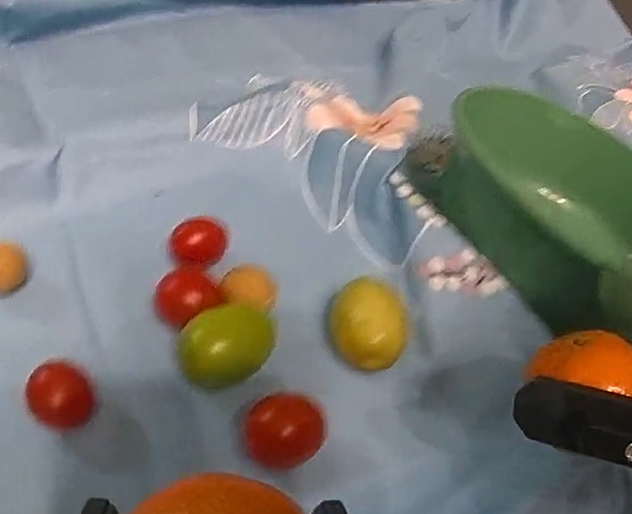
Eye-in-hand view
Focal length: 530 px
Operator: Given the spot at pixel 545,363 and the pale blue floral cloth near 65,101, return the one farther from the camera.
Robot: Of the spot at pixel 545,363 and the pale blue floral cloth near 65,101, the camera is farther from the pale blue floral cloth near 65,101.
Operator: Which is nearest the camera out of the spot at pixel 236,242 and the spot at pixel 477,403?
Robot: Looking at the spot at pixel 236,242 and the spot at pixel 477,403, the camera sits closer to the spot at pixel 477,403.
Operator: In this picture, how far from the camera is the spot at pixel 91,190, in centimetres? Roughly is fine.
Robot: The spot at pixel 91,190 has a depth from the camera of 28 centimetres.
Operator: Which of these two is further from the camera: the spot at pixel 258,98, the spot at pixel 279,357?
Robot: In this photo, of the spot at pixel 258,98 and the spot at pixel 279,357, the more distant one is the spot at pixel 258,98.
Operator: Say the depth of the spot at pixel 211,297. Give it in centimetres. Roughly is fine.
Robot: The spot at pixel 211,297 is at a depth of 23 centimetres.
